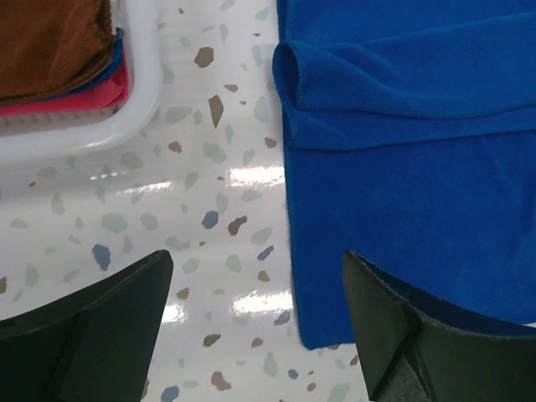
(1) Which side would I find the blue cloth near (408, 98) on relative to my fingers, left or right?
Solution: Right.
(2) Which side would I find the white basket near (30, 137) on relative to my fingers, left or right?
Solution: Left.
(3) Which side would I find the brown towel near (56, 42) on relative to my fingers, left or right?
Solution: Left.
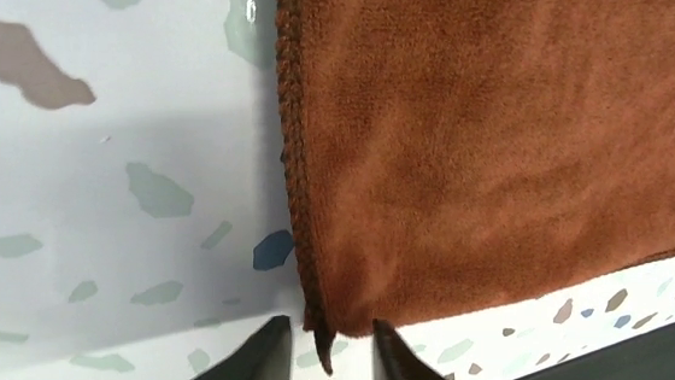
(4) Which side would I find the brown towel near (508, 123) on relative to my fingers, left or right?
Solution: Right.
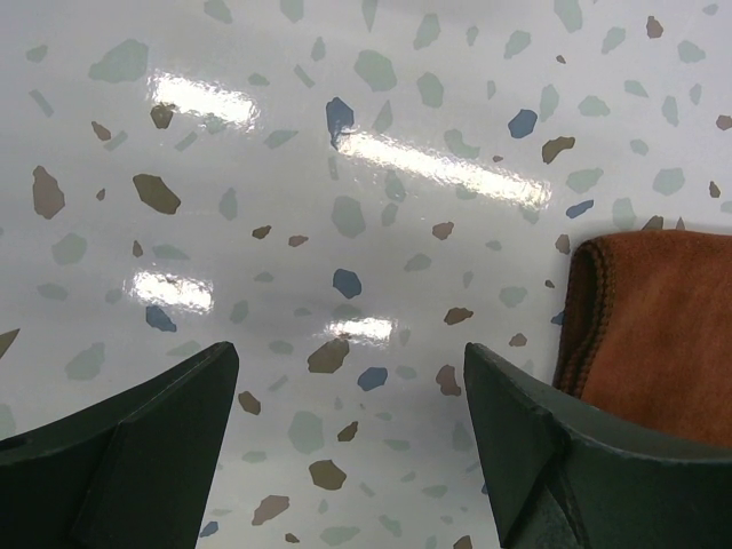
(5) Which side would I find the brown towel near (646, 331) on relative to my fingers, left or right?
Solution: Right.
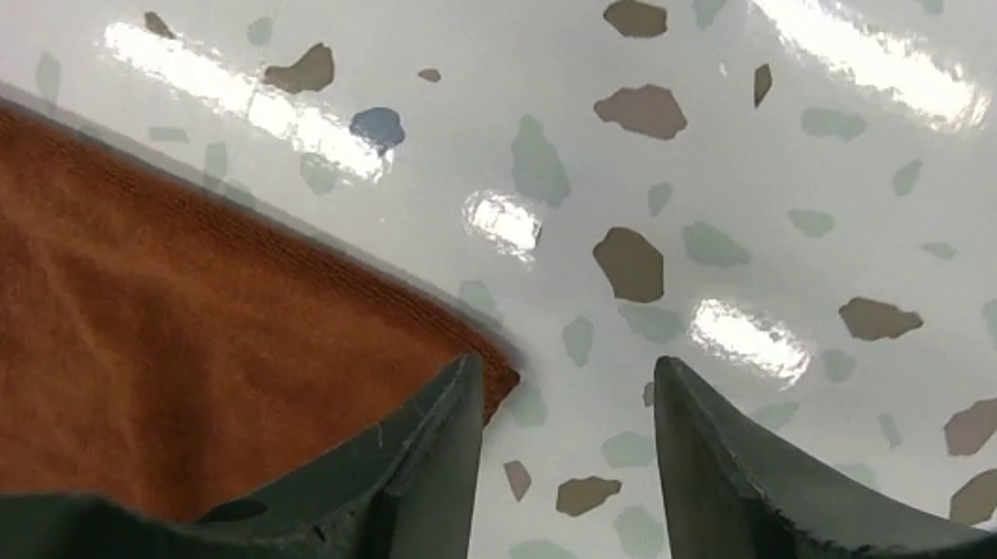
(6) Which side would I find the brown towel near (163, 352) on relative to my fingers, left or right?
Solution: Left.
